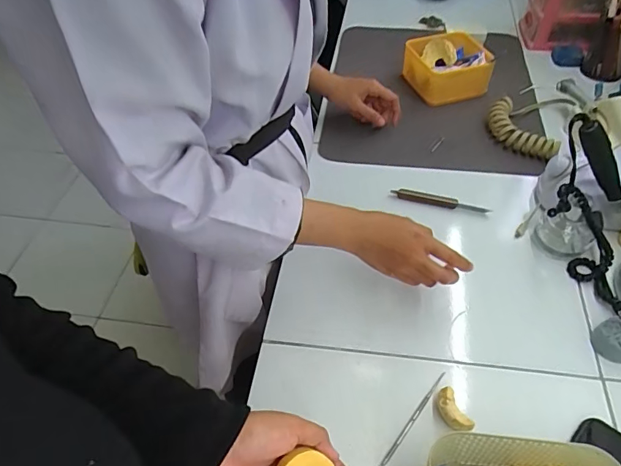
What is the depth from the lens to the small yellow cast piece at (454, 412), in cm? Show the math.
Edge pixels: (441, 387), (469, 431)
True size across the view ~ 5.5 cm
Size in pixels = sqrt((469 - 441)**2 + (431 - 387)**2) = 52 px
Focal length ~ 450 px
Distance = focal length * true size / size in pixels = 450 * 5.5 / 52 = 47.6 cm
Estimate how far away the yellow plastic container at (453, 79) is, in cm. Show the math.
Edge pixels: (402, 68), (494, 68)
True size across the view ~ 16.9 cm
Size in pixels = 494 - 402 = 92 px
Distance = focal length * true size / size in pixels = 450 * 16.9 / 92 = 82.7 cm
